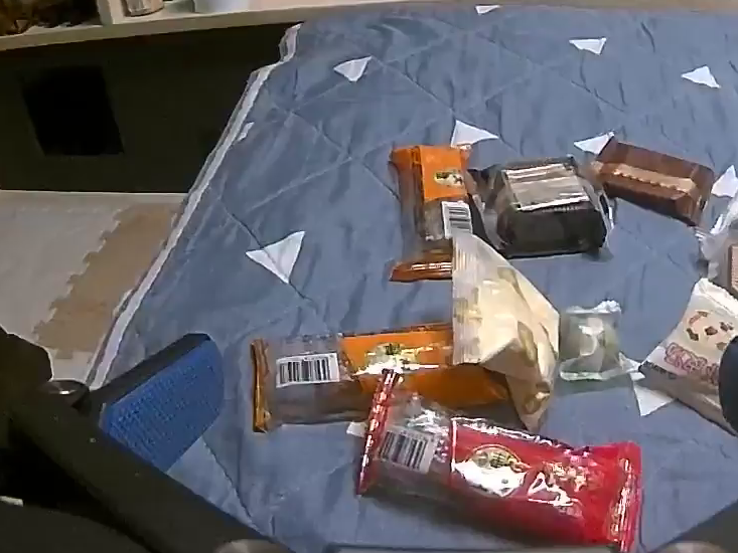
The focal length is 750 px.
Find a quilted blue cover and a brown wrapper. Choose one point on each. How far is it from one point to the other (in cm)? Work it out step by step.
Quilted blue cover: pixel (358, 88), depth ≈ 64.1 cm
Brown wrapper: pixel (666, 184), depth ≈ 50.9 cm
Offset in the image plane ≈ 24.4 cm
Depth offset = 64.1 - 50.9 = 13.2 cm
Distance = √(offset in the image plane² + depth offset²) = √(24.4² + 13.2²) = 27.7 cm
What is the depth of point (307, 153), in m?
0.560
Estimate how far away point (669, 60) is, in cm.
66.8
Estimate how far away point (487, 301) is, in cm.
36.3
